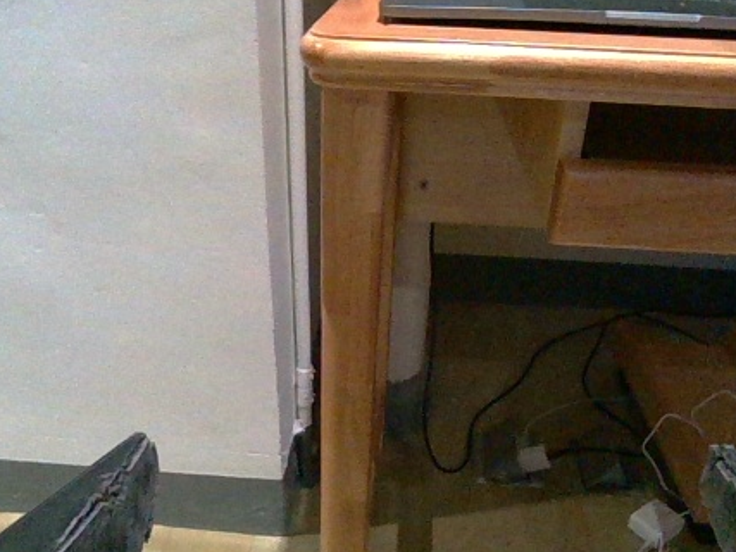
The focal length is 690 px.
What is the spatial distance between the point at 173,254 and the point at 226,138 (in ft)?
0.51

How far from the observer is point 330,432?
20.16 inches

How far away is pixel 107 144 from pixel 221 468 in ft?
1.55

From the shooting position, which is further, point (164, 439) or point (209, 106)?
point (164, 439)

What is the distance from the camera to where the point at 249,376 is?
88.4 cm

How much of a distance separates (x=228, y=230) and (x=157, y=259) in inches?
3.74

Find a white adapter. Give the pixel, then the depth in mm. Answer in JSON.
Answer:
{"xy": [655, 525], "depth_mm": 1001}

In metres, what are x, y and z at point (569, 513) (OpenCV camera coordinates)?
(0.315, 0.370, 1.050)

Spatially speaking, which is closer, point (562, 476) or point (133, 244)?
point (133, 244)

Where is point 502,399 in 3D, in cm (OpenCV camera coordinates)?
(25.8, 23.7, 130.9)

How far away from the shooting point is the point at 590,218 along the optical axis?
0.39 metres

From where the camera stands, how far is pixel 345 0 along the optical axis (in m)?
0.50

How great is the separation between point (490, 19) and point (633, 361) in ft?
3.47

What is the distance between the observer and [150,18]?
0.68m

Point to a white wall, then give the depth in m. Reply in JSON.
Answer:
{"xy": [42, 171], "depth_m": 0.758}

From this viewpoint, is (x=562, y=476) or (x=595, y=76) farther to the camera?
(x=562, y=476)

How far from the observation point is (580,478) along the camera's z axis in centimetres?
112.0

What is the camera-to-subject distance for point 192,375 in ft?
2.90

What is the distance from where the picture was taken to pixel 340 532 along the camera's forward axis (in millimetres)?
562
